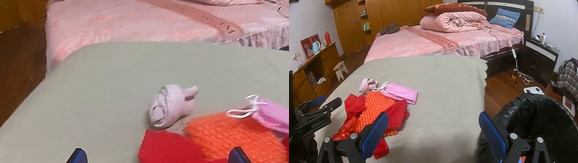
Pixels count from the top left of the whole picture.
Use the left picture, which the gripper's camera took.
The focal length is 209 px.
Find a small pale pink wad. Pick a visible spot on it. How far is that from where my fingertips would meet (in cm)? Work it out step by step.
Where the fingertips would meet: at (157, 147), depth ≈ 13.1 cm
Small pale pink wad: at (170, 104), depth ≈ 22.5 cm
Forward = object depth - fingertip depth = 22.5 - 13.1 = 9.4 cm
Right of the fingertips ≈ 1.4 cm
Down from the fingertips ≈ -2.2 cm
Straight-line distance = √(forward² + right² + down²) = √(9.4² + 1.4² + (-2.2)²) = 9.8 cm
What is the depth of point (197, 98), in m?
0.29
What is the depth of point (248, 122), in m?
0.22
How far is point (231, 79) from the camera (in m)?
0.32
